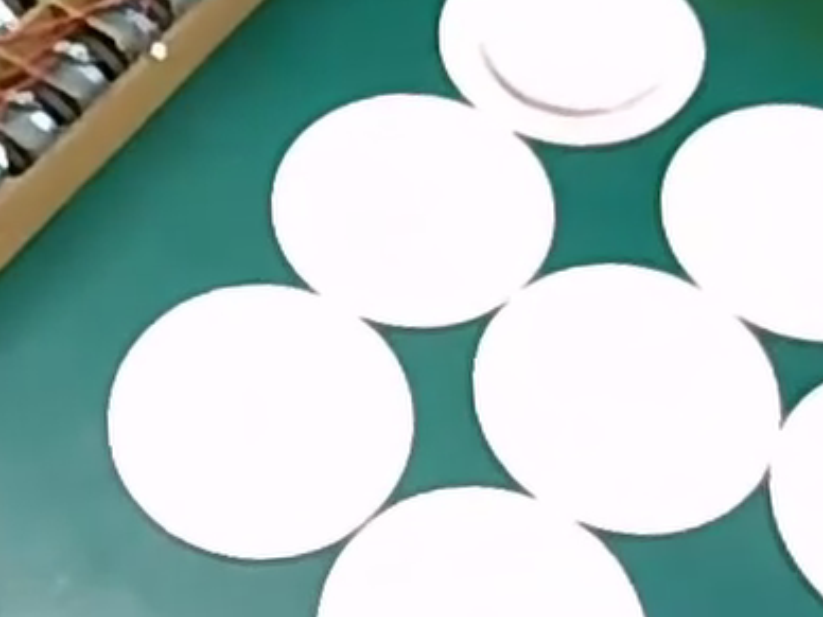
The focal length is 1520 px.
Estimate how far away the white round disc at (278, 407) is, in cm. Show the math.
Endpoints: (106, 424), (414, 424)
Real size: about 10.5 cm
Apparent size = 414 - 106 = 308 px
Depth = focal length * real size / apparent size = 1520 * 10.5 / 308 = 51.8 cm
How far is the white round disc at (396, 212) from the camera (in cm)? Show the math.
Endpoints: (270, 213), (557, 213)
Real size: about 10.6 cm
Apparent size = 557 - 270 = 287 px
Depth = focal length * real size / apparent size = 1520 * 10.6 / 287 = 56.1 cm
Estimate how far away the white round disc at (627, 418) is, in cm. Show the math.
Endpoints: (473, 400), (781, 400)
Real size: about 10.6 cm
Apparent size = 781 - 473 = 308 px
Depth = focal length * real size / apparent size = 1520 * 10.6 / 308 = 52.3 cm
